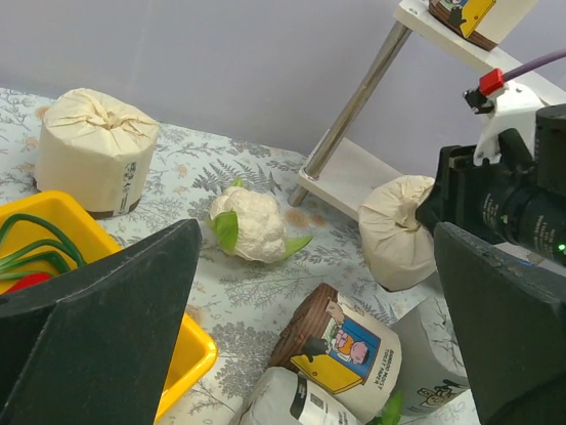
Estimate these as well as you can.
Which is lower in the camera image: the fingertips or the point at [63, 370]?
the point at [63, 370]
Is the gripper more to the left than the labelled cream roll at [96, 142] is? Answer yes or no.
no
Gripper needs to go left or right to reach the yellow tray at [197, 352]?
left
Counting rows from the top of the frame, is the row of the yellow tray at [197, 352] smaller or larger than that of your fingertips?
larger
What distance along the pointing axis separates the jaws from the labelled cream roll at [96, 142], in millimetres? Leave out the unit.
218
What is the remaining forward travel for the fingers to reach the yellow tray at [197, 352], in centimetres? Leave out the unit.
3.4
